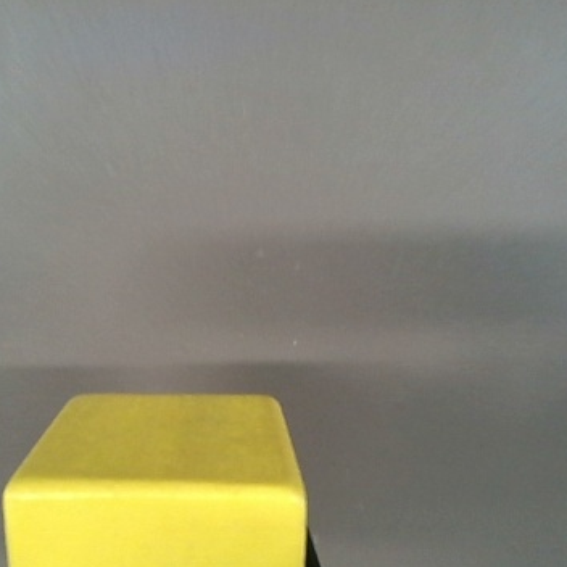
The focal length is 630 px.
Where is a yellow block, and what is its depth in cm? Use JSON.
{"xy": [155, 509], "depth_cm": 10.3}
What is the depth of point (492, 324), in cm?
21.3
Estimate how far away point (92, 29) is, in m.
0.185
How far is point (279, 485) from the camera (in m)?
0.107
